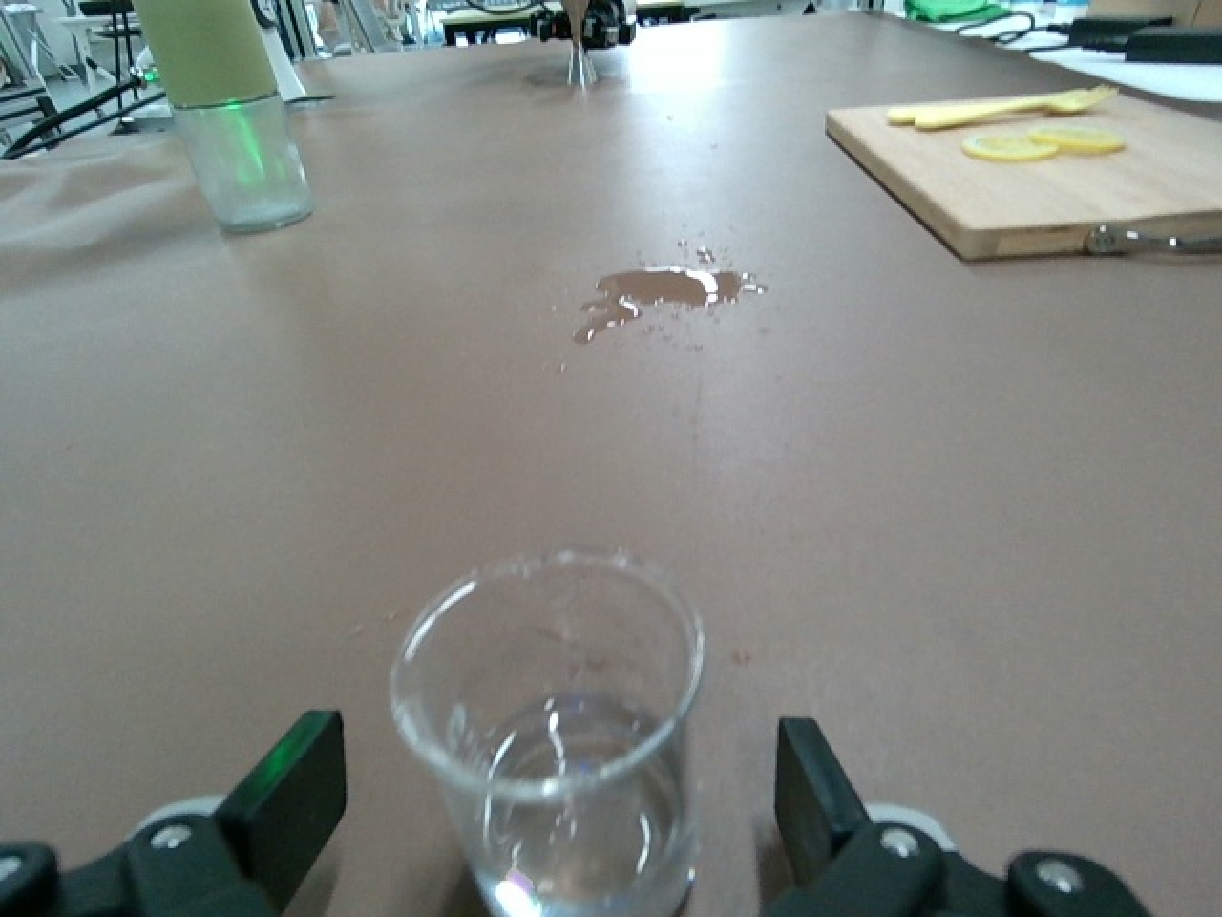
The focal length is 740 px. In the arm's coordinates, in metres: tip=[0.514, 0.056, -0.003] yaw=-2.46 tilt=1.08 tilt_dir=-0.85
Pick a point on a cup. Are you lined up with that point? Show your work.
Cup: pixel (552, 755)
Going straight down, the gripper lands at: (570, 747)
Error right in the image ≈ -0.004 m
Error up in the image ≈ -0.002 m
Image right, in the arm's axes = (cos(yaw), sin(yaw)) = (cos(-2.46), sin(-2.46)) = (-0.777, -0.630)
Image up, in the arm's axes = (-sin(yaw), cos(yaw)) = (0.630, -0.777)
Move = error right × image right + error up × image up = -0.004 × (-0.777, -0.630) + (-0.002) × (0.630, -0.777) = (0.002, 0.004) m
New position = tip + move = (0.514, 0.056) + (0.002, 0.004) = (0.516, 0.060) m
Distance to move = √(0.002² + 0.004²) = 0.004 m
Lined up (within 0.02 m)? 0.004 < 0.02, so yes
